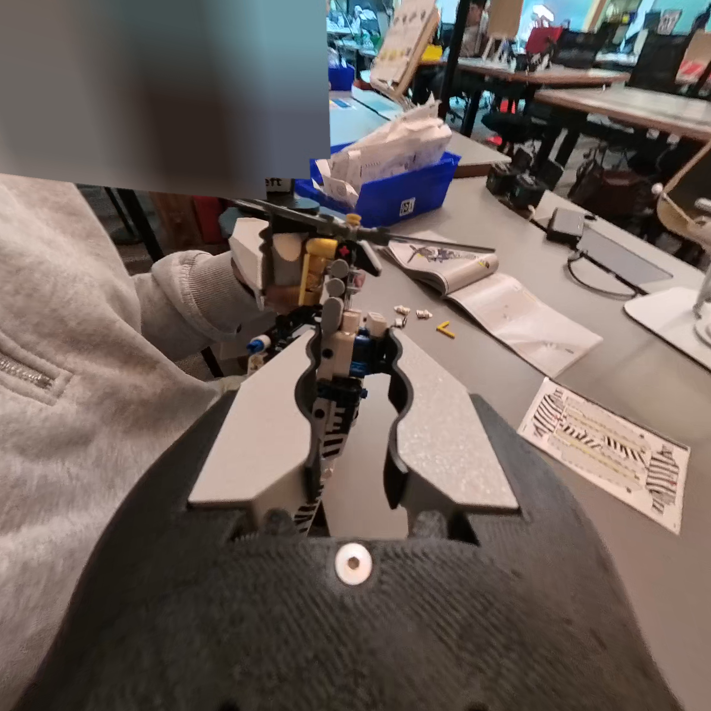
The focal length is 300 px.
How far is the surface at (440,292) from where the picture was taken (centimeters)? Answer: 49.0cm.
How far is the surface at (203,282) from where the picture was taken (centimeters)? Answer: 33.0cm.
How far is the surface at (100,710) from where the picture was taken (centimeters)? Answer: 3.6cm.
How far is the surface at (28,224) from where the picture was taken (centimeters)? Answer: 19.3cm.
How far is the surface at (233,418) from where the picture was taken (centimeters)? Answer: 8.3cm.
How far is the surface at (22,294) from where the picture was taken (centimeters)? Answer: 17.5cm.
